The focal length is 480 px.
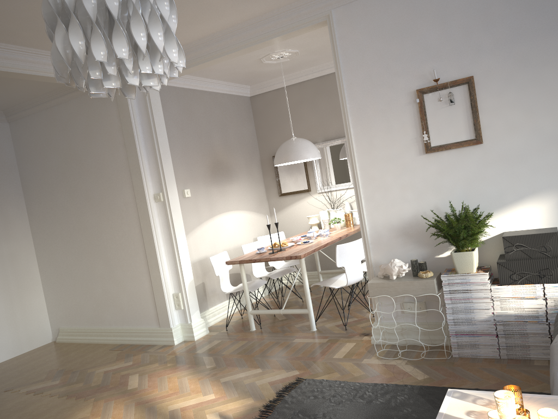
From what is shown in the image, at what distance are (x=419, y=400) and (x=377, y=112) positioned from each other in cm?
205

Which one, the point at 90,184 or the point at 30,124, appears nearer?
the point at 90,184

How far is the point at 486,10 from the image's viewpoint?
10.6ft

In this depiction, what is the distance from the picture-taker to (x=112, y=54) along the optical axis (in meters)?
1.23

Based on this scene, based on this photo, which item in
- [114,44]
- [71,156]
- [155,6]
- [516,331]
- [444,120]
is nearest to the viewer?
[114,44]

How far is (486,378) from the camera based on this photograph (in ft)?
9.87

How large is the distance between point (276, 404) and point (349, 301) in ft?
6.78

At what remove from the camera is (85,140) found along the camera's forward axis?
512cm

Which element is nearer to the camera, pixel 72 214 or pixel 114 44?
pixel 114 44

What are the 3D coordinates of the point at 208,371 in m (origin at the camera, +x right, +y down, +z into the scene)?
(-0.58, 1.26, 3.96)

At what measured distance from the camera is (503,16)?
3.19 metres

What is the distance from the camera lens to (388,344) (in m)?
3.86

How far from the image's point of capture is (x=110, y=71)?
1.23 metres

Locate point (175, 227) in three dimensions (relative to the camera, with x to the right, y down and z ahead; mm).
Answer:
(-1047, 107, 4872)

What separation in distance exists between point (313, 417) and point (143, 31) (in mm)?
2417

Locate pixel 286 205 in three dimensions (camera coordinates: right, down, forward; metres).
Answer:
(0.11, -0.16, 6.63)

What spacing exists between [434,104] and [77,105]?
3.65 m

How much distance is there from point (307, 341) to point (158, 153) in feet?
7.61

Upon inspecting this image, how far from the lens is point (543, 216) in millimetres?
3237

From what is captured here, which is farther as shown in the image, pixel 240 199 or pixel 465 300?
pixel 240 199

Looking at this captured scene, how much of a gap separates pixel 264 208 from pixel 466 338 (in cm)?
377

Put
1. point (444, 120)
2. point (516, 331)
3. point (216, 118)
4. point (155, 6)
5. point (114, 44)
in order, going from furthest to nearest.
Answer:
point (216, 118), point (444, 120), point (516, 331), point (155, 6), point (114, 44)

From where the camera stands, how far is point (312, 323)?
453 centimetres
